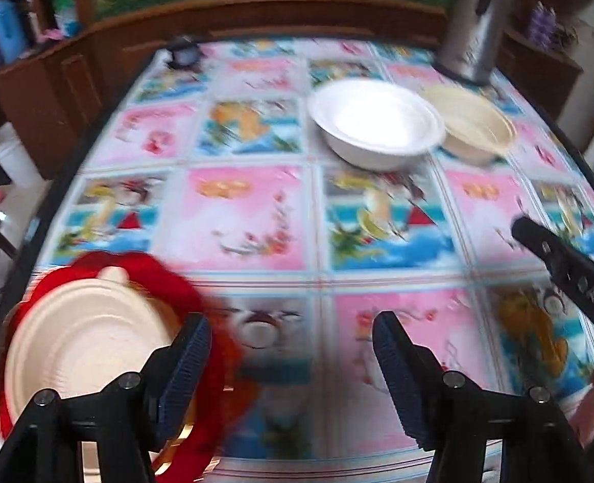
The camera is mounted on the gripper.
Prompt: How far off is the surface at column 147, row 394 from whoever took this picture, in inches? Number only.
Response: 2.8

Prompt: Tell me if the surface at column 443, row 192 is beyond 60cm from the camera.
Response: No.

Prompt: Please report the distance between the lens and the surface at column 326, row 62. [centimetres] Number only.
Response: 49.9

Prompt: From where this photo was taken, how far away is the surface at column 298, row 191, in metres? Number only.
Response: 0.314

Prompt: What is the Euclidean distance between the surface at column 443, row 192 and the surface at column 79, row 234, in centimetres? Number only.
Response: 39.9

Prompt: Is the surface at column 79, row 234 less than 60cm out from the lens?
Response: Yes.

